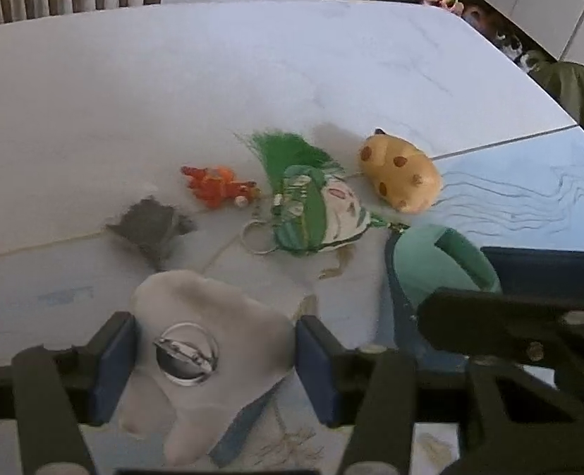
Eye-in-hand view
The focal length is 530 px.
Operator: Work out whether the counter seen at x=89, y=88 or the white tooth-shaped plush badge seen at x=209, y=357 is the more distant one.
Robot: the counter
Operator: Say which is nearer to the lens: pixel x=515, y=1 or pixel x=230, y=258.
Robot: pixel x=230, y=258
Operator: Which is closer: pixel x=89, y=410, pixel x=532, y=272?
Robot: pixel x=89, y=410
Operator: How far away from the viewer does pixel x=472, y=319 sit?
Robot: approx. 129 mm
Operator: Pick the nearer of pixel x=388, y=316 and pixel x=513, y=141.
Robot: pixel x=388, y=316
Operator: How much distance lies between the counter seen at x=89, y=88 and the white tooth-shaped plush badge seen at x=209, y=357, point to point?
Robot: approx. 364 mm
